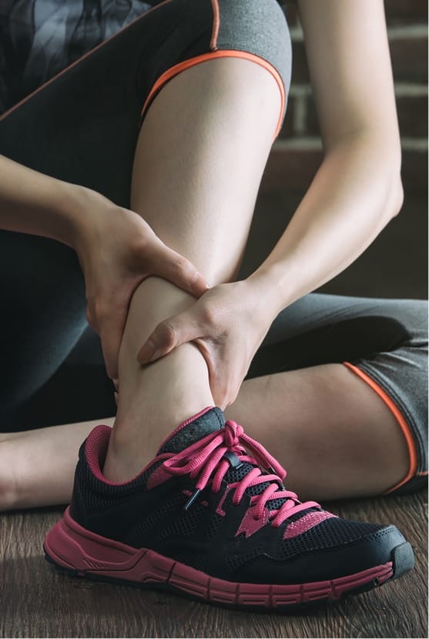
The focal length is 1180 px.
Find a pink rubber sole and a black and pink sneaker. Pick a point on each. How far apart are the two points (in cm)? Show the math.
Pink rubber sole: pixel (183, 576), depth ≈ 87.0 cm
Black and pink sneaker: pixel (217, 525), depth ≈ 87.0 cm
Difference in the image plane ≈ 4.5 cm
Depth difference = 87.0 - 87.0 = 0.0 cm
Distance = √(difference in the image plane² + depth difference²) = √(4.5² + 0.0²) = 4.5 cm
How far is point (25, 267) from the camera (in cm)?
109.6
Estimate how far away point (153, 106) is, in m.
1.009
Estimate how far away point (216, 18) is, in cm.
100.7
